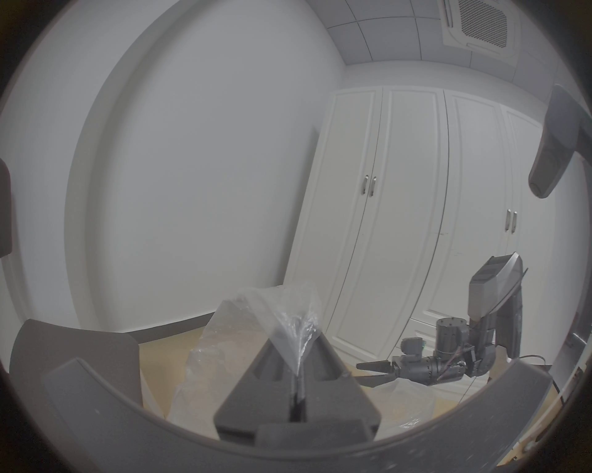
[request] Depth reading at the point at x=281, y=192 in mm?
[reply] 1126 millimeters.
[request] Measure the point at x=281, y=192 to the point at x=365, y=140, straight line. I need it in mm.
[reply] 659 millimeters.
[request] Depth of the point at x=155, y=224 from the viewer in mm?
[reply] 537 millimeters.
